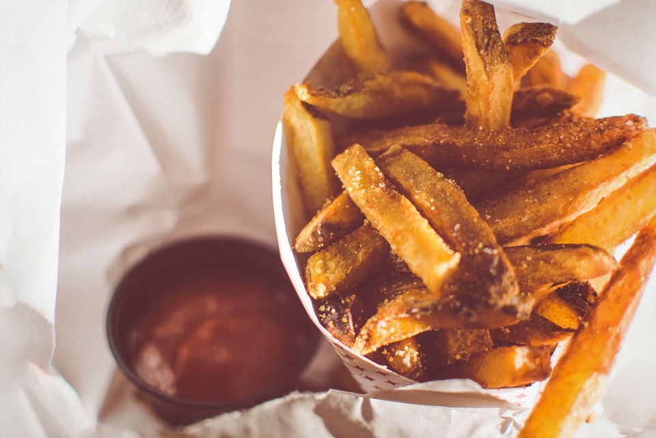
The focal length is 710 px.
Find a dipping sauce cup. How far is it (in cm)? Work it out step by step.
Location: (209, 327)
Endpoints: (106, 329), (316, 329)
Apparent size = 316 - 106 = 210 px
Actual size ≈ 6.8 cm
Depth = focal length × actual size / apparent size = 710 × 6.8 / 210 = 23.0 cm
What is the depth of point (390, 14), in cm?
20.4
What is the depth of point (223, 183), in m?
0.248
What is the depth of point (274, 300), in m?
0.240
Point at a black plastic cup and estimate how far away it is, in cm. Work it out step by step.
Location: (190, 269)
Endpoints: (108, 315), (309, 319)
Apparent size = √((309 - 108)² + (319 - 315)²) = 201 px
Actual size ≈ 6.7 cm
Depth = focal length × actual size / apparent size = 710 × 6.7 / 201 = 23.7 cm
